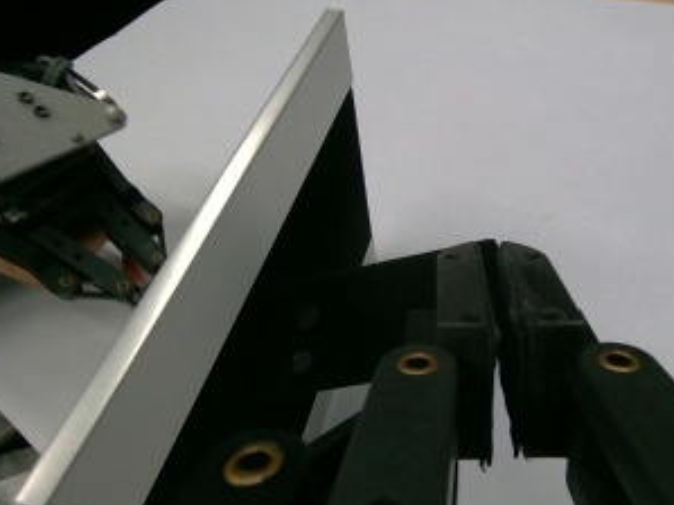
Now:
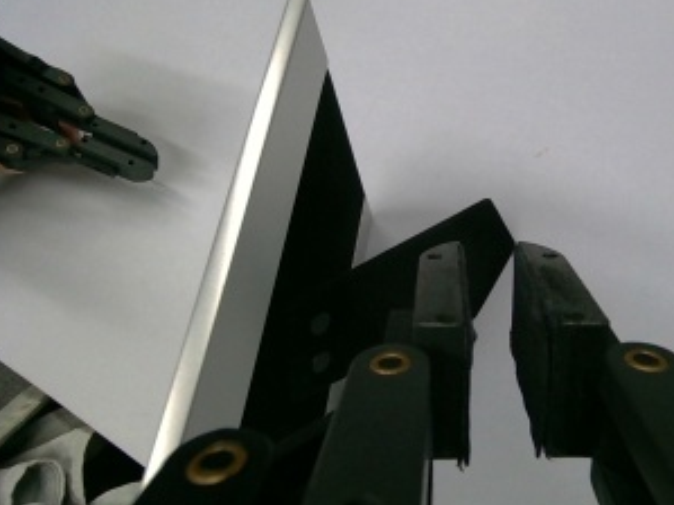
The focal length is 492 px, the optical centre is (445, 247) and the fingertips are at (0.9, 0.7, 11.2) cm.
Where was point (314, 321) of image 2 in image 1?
[300, 314]
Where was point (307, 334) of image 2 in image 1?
[294, 328]
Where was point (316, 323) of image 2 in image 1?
[303, 317]
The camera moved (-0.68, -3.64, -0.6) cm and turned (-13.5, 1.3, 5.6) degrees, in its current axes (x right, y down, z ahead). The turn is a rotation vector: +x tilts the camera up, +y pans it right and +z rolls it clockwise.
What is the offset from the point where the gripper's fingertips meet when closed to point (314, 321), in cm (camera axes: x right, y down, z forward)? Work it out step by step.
In image 1: (300, 314)
Lens distortion: small
Corrected for the turn = (300, 314) rotated by (13.5, -1.3, -5.6) degrees = (290, 212)
Disparity in y = 212 - 321 = -109 px
Pixels from centre = 212 - 247 = -35 px
Depth = (focal length * move down - pixels from centre * move ahead) / disparity = (492 * (-3.64) - (-35) * (-0.6)) / (-109) = (-1790.88 - 21) / (-109) = -1811.88 / (-109) = 16.6 cm
Right of the camera = (x - centre x) * depth / focal length = (314 - 445) * 16.6 / 492 = -4.4 cm
Down from the camera = (y - centre y) * depth / focal length = (321 - 247) * 16.6 / 492 = 2.5 cm
Offset = (right, down, depth) - fingertips = (-4.4, 2.5, 16.6) - (0.9, 0.7, 11.2) = (-5.3, 1.8, 5.4) cm
Between the fingers? no
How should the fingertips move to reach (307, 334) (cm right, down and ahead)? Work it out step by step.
In image 1: (294, 328)
Lens distortion: small
Corrected for the turn = (294, 328) rotated by (13.5, -1.3, -5.6) degrees = (287, 226)
Disparity in y = 226 - 334 = -108 px
Pixels from centre = 226 - 247 = -21 px
Depth = (focal length * move down - pixels from centre * move ahead) / disparity = (492 * (-3.64) - (-21) * (-0.6)) / (-108) = (-1790.88 - 12.6) / (-108) = -1803.48 / (-108) = 16.7 cm
Right of the camera = (x - centre x) * depth / focal length = (307 - 445) * 16.7 / 492 = -4.7 cm
Down from the camera = (y - centre y) * depth / focal length = (334 - 247) * 16.7 / 492 = 3.0 cm
Offset = (right, down, depth) - fingertips = (-4.7, 3.0, 16.7) - (0.9, 0.7, 11.2) = (-5.6, 2.3, 5.5) cm
Between the fingers? no
